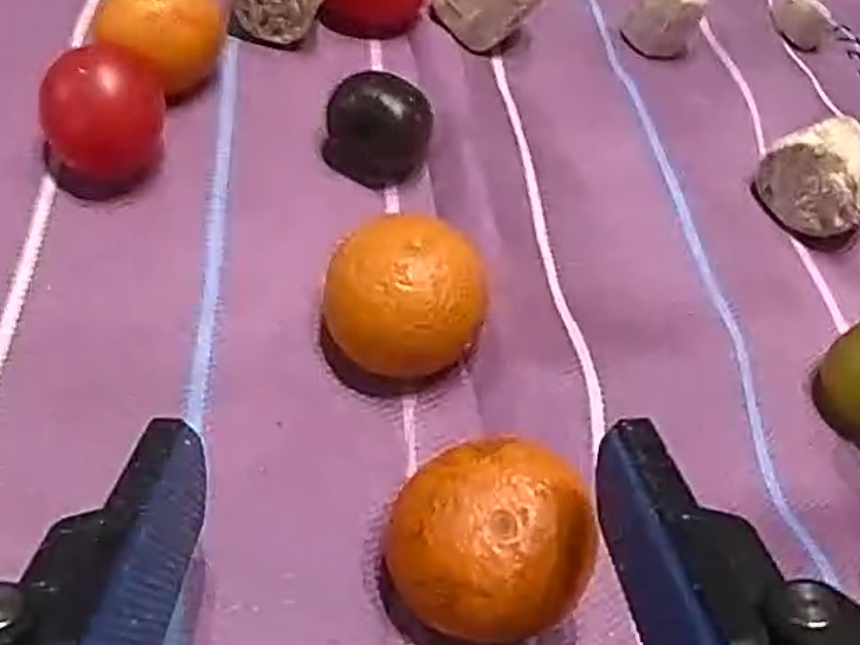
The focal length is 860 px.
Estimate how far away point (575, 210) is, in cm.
22.2
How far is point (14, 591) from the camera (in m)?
0.077
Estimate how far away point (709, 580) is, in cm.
7.8
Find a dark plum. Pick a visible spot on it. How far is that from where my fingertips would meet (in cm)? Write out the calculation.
Where the fingertips would meet: at (400, 436), depth: about 13.1 cm
Dark plum: at (379, 125), depth: about 21.0 cm
Ahead = object depth - fingertip depth = 21.0 - 13.1 = 7.9 cm
Right of the fingertips: about -0.5 cm
Down from the fingertips: about -5.6 cm
Straight-line distance = sqrt(ahead^2 + right^2 + down^2) = sqrt(7.9^2 + (-0.5)^2 + (-5.6)^2) = 9.7 cm
